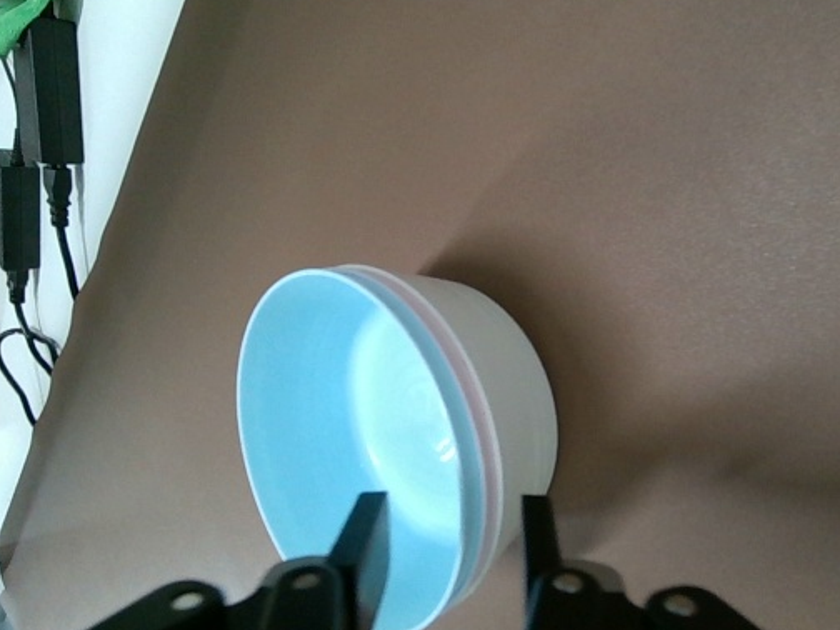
Relative to the gripper, how far over to the left or right is the pink bowl at x=475, y=405? Reply in plain English. Approximately 0.5 cm right.
What translation, sideways and vertical only, points the jaws at the white bowl at x=504, y=360? Reply in plain English. The offset is 1.3 cm right and 3.5 cm up.
Distance from the end of the fingers to the blue bowl at x=347, y=445, please. Reply in plain English. Looks like 11.4 cm.
tcp to the white bowl at x=504, y=360 along the approach axis, how far
Reply in plain English. That'd be 4.4 cm.
In image space from the wrist cam, does the gripper go up or down toward the pink bowl at x=475, y=405? Reply in plain English. Up, toward the pink bowl at x=475, y=405.
